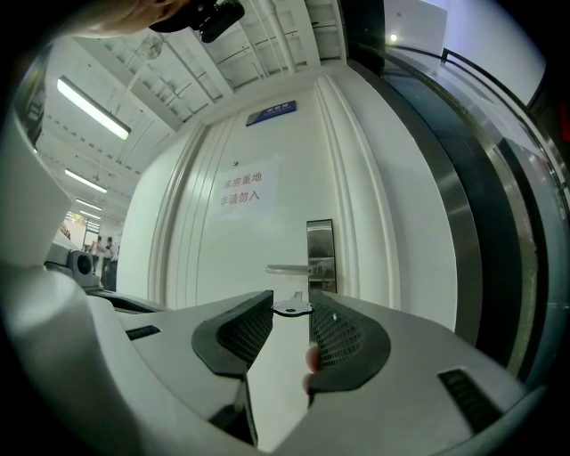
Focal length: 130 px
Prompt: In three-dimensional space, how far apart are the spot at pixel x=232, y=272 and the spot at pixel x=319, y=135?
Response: 0.587 m.

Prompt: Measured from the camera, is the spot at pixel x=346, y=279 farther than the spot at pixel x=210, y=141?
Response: No.

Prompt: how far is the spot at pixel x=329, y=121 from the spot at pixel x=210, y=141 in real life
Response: 0.767 m.

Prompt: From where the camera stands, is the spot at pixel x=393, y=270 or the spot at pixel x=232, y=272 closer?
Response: The spot at pixel x=393, y=270.

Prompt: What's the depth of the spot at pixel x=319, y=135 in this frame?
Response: 0.455 m.

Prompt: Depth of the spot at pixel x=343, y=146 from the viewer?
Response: 0.356 m.

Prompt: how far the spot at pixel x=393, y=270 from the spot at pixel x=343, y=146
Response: 0.360 m.

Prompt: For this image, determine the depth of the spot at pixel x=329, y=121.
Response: 0.417 m.

